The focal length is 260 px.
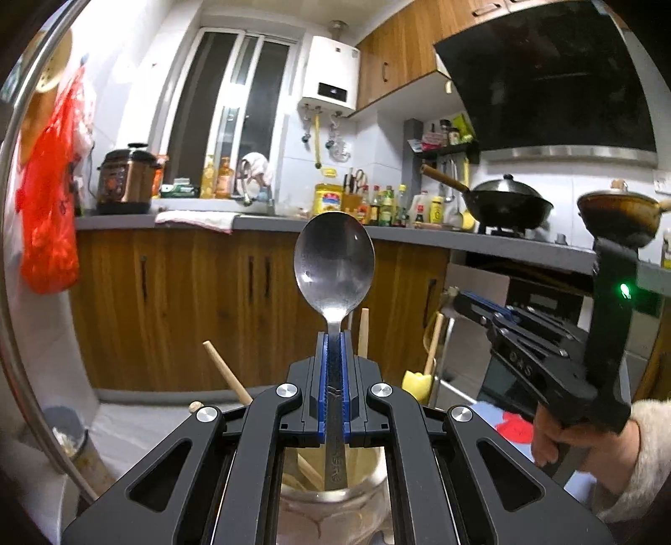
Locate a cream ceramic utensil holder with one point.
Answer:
(335, 498)

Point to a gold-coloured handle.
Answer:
[435,339]

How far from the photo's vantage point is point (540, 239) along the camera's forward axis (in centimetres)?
82.0

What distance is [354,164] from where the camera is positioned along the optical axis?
1567mm

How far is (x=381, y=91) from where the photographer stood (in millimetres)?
1146

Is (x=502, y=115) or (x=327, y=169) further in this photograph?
(x=327, y=169)

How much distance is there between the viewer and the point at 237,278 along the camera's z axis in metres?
0.888

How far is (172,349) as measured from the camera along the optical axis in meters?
0.812

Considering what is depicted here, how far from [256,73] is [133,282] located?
1.574 metres

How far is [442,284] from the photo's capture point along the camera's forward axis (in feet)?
2.238

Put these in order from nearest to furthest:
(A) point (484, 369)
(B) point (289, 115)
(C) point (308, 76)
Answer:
(A) point (484, 369), (C) point (308, 76), (B) point (289, 115)

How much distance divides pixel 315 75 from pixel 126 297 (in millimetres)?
1511

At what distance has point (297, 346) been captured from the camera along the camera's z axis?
1057mm

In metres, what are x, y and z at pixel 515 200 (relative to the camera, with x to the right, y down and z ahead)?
(0.557, -0.238, 0.632)

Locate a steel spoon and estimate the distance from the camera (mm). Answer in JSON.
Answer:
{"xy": [334, 268], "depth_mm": 146}

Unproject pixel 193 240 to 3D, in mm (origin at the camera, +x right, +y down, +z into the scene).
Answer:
(-491, -127, 787)

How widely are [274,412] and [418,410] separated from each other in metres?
0.043

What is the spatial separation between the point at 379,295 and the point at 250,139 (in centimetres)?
129.1

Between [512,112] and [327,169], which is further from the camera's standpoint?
[327,169]

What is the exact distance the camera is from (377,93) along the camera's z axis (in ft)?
3.871
